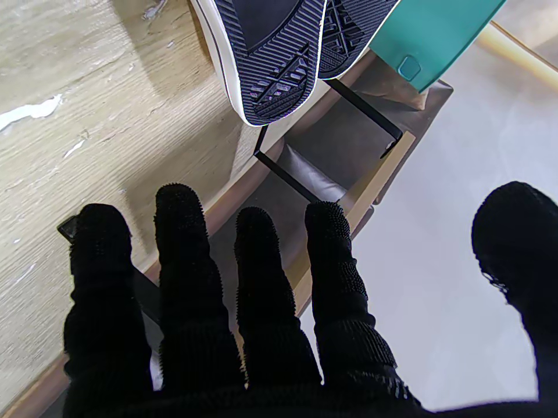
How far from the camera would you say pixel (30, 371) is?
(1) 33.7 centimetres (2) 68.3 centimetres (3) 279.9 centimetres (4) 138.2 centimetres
1
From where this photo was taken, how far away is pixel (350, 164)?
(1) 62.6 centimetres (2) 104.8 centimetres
1
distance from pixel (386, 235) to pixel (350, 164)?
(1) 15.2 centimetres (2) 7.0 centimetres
1
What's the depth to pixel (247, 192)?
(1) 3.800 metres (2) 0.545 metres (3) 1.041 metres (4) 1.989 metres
2
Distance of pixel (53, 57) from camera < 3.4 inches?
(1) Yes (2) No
2
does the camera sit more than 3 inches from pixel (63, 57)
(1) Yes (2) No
1
